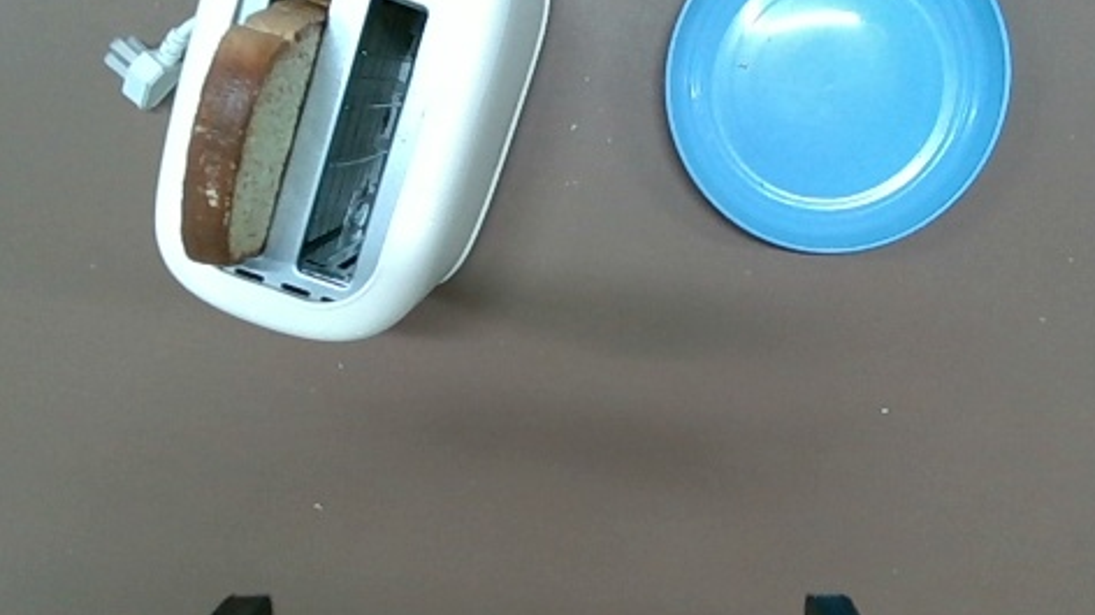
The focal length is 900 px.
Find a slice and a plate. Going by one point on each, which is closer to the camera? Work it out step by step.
Slice: pixel (263, 61), depth: about 33.2 cm
Plate: pixel (836, 80), depth: about 53.3 cm
Depths: 33.2 < 53.3
Closer to the camera: slice
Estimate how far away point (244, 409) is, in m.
0.590
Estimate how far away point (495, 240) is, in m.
0.565
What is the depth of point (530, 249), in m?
0.565
